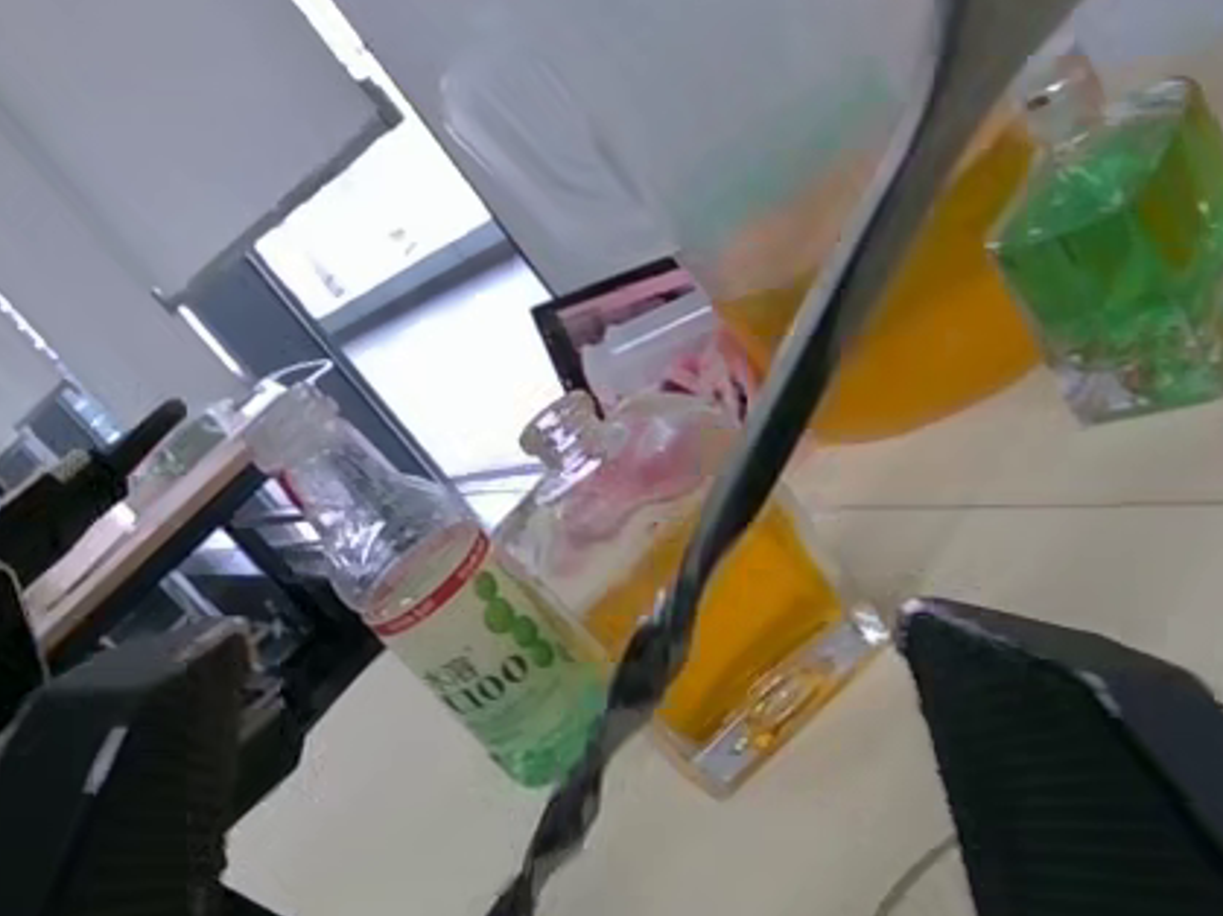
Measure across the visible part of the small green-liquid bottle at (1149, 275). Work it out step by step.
Physical size ≈ 13.2 cm
Opposite edges: (1045, 67), (1211, 399)
Size in the image = √((1211 − 1045)² + (399 − 67)²) = 371 px
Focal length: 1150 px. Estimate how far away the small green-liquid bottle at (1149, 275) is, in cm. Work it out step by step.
Depth = focal length × physical size ÷ size in the image = 1150 × 13.2 ÷ 371 = 40.9 cm
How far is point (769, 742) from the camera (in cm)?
41.1
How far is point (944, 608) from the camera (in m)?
0.099
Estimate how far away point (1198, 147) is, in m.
0.411
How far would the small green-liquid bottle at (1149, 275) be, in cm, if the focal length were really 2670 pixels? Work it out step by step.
Depth = focal length × physical size ÷ size in the image = 2670 × 13.2 ÷ 371 = 95.0 cm
